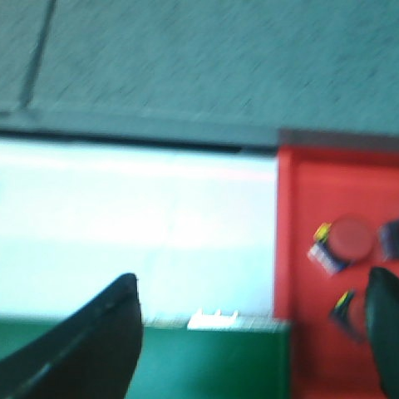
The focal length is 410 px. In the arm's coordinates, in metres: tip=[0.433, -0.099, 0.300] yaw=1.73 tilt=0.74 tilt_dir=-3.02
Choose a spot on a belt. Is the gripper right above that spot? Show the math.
Belt: at (196, 365)
Where the gripper would land: (254, 336)
Error right in the picture: about -0.042 m
Error up in the picture: about -0.019 m
Picture right, in the arm's axes = (cos(yaw), sin(yaw)) = (cos(1.73), sin(1.73)) = (-0.159, 0.987)
Picture up, in the arm's axes = (-sin(yaw), cos(yaw)) = (-0.987, -0.159)
Move = error right * picture right + error up * picture up = -0.042 * (-0.159, 0.987) + (-0.019) * (-0.987, -0.159) = (0.025, -0.038) m
Target = tip + move = (0.433, -0.099) + (0.025, -0.038) = (0.458, -0.137) m
Distance to move = sqrt(0.025^2 + (-0.038)^2) = 0.045 m
Lined up (within 0.02 m)? 0.045 >= 0.02, so no
